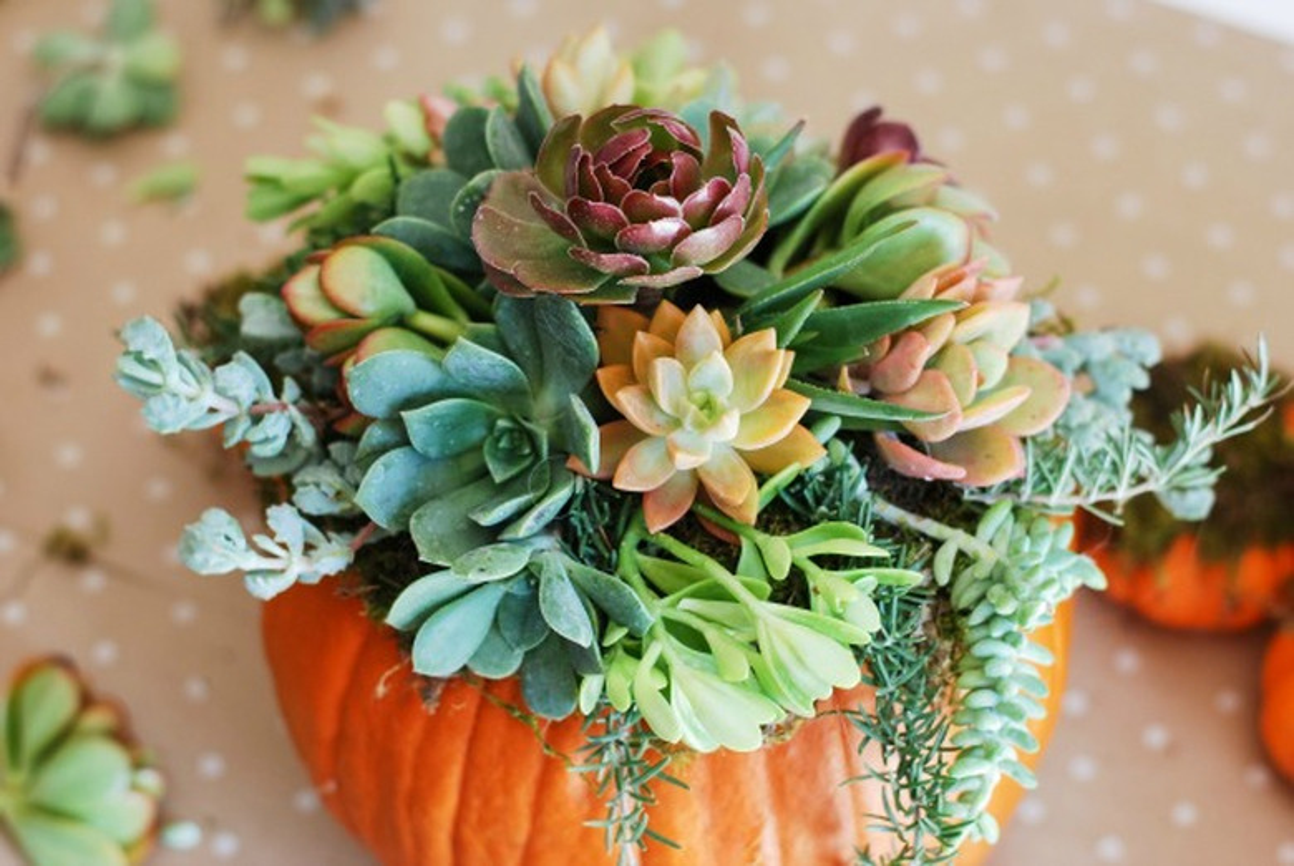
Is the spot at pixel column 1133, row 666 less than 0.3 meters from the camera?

No.

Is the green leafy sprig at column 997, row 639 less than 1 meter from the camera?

Yes.

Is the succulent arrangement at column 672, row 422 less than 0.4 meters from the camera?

No.

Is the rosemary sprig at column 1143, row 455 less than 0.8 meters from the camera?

Yes.

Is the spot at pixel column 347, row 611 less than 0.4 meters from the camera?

No.

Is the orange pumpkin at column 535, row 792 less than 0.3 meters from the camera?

No.

